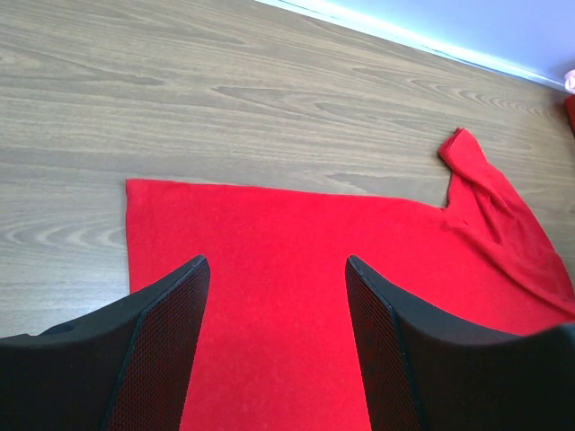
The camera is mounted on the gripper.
Q: Estimate how far from the lens point (36, 81) is. Tell me briefly.
A: The z-distance from the camera to point (36, 81) is 31.4 centimetres.
Q: How far do you reckon point (283, 363) is from point (393, 257)? Tell me briefly.
A: A string stretched from point (283, 363) to point (393, 257) would measure 17.0 centimetres.
Q: distance camera point (283, 363)
Tell me briefly.
A: The depth of point (283, 363) is 31.4 centimetres.
Q: What depth does the camera see point (287, 221) at? Tell me briefly.
A: Relative to the camera, point (287, 221) sits at a depth of 36.0 centimetres.
